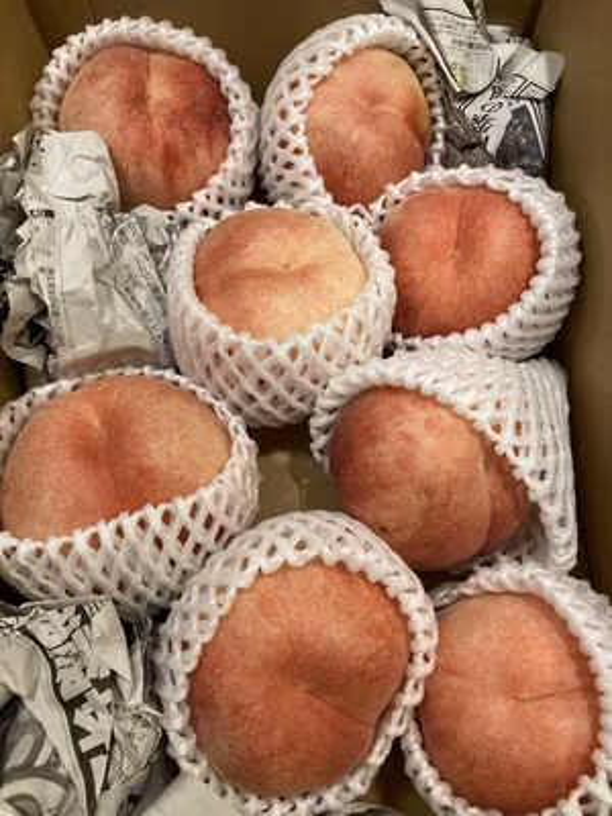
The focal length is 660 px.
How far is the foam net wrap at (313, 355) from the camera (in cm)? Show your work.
Edges: (166, 311), (394, 311)
Real size ≈ 10.6 cm
Apparent size = 394 - 166 = 228 px
Distance = focal length · real size / apparent size = 660 · 10.6 / 228 = 30.7 cm
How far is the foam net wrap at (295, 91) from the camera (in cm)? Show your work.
Edges: (330, 23), (329, 199)
Real size ≈ 9.1 cm
Apparent size = √((330 - 329)² + (199 - 23)²) = 176 px
Distance = focal length · real size / apparent size = 660 · 9.1 / 176 = 34.1 cm
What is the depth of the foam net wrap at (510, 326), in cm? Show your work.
Edges: (365, 217), (575, 217)
Real size ≈ 10.1 cm
Apparent size = 575 - 365 = 210 px
Distance = focal length · real size / apparent size = 660 · 10.1 / 210 = 31.7 cm
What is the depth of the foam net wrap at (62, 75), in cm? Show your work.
Edges: (52, 52), (254, 181)
Real size ≈ 12.3 cm
Apparent size = √((254 - 52)² + (181 - 52)²) = 240 px
Distance = focal length · real size / apparent size = 660 · 12.3 / 240 = 33.8 cm
